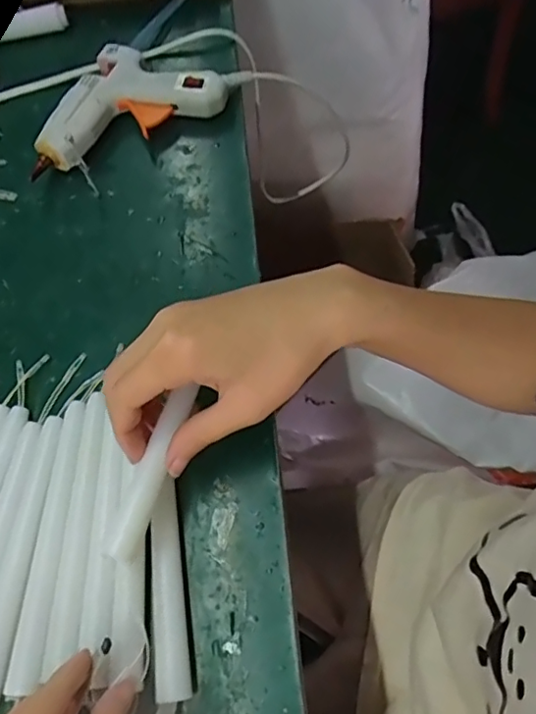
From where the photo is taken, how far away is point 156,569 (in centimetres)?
29.1

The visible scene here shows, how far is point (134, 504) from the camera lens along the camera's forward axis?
0.300 m

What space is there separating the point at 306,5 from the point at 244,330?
555 mm

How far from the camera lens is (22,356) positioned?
1.160 feet

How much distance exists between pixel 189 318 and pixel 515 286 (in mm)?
575

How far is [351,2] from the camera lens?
0.648 metres

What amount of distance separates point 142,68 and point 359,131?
0.475m

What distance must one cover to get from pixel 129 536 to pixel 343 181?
33.08 inches

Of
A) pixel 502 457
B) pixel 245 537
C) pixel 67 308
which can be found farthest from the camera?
pixel 502 457

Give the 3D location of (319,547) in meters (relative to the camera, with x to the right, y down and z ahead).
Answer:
(0.050, 0.186, 0.548)

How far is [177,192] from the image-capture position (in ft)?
1.289

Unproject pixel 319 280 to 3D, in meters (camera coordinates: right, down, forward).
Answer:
(0.025, -0.037, 0.270)

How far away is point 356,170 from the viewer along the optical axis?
947mm

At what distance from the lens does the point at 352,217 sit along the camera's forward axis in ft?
3.632

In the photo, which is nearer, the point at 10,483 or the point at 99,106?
the point at 10,483

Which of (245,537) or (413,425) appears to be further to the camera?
(413,425)

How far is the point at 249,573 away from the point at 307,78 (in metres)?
0.638

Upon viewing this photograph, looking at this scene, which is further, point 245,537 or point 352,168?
point 352,168

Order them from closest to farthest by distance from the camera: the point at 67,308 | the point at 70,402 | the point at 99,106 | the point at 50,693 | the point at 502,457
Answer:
the point at 50,693
the point at 70,402
the point at 67,308
the point at 99,106
the point at 502,457

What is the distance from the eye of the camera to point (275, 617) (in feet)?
0.935

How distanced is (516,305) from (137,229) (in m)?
0.249

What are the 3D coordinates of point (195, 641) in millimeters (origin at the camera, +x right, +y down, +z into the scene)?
(-36, 144, 283)

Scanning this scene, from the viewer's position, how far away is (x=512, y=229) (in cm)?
127.7
